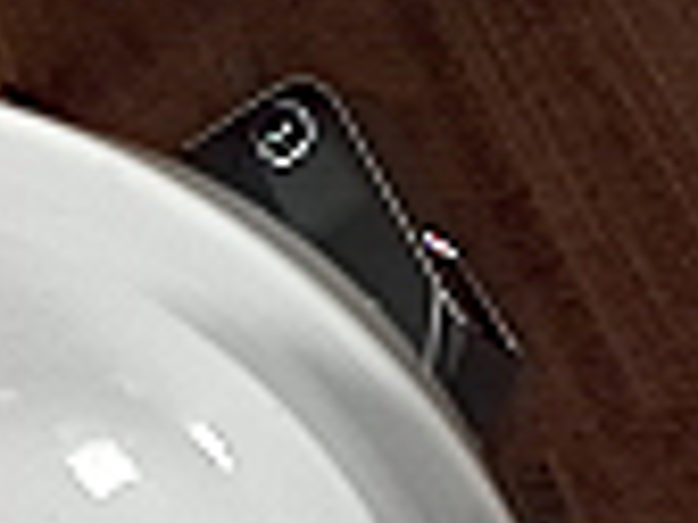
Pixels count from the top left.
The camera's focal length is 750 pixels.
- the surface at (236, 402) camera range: 6.4in
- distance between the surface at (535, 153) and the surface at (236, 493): 29.7in
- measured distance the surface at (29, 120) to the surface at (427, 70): 32.7in
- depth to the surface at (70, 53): 43.7in
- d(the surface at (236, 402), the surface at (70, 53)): 42.4in
